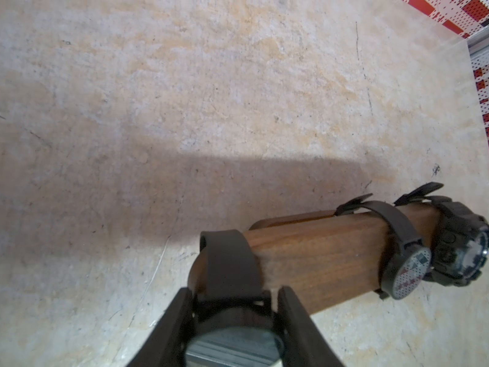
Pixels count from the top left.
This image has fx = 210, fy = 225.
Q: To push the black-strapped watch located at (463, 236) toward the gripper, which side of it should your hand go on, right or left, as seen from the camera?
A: right
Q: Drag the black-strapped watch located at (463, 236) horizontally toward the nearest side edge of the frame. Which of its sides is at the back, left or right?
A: left
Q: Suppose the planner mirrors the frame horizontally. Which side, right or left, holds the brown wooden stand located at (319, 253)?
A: left
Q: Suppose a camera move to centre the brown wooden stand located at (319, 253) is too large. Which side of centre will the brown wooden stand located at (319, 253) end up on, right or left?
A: left
